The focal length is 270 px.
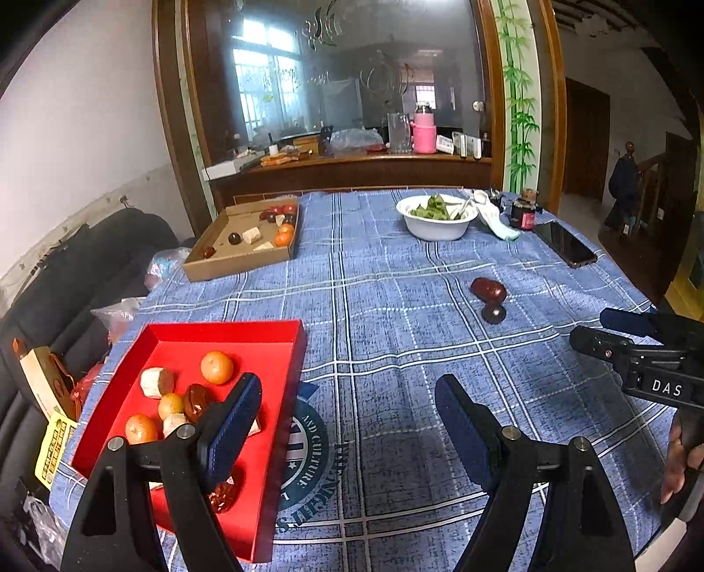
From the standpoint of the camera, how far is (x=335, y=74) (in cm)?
76.7

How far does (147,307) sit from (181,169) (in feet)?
3.652

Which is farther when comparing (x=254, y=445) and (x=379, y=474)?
(x=254, y=445)

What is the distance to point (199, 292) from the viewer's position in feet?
1.296

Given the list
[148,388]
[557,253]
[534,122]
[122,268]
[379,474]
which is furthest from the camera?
[122,268]

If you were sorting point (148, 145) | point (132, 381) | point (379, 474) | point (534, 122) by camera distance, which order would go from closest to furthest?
point (379, 474), point (132, 381), point (534, 122), point (148, 145)

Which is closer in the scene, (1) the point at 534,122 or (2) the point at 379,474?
(2) the point at 379,474

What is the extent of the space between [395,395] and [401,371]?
0.104 feet

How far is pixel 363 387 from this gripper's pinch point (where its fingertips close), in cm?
12.0

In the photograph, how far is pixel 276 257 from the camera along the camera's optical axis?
1.352 ft

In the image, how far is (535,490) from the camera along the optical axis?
0.431 ft

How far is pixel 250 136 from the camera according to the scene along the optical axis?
3.405ft

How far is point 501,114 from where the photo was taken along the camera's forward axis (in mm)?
609

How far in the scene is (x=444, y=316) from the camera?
302 mm

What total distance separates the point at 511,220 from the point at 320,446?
21.34 inches

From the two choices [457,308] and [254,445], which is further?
[457,308]

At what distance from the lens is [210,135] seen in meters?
0.944

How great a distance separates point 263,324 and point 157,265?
831 millimetres

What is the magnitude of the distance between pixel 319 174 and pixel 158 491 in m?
0.958

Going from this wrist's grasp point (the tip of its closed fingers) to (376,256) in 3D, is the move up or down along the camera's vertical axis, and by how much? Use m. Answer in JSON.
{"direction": "up", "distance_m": 0.107}

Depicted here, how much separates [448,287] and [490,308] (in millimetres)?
73

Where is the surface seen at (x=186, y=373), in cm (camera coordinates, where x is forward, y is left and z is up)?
(26.4, 18.6, -8.1)

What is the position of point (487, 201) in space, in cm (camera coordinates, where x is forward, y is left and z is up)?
(46.1, -27.9, 20.3)

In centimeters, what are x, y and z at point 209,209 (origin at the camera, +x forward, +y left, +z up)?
(131.0, 77.6, 52.6)

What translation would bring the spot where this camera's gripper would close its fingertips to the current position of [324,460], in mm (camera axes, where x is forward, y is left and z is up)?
(57, 19, -89)

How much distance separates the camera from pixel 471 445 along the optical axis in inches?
2.83

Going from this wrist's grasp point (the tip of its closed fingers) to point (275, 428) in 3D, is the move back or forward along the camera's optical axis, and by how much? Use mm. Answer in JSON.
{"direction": "forward", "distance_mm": 49}
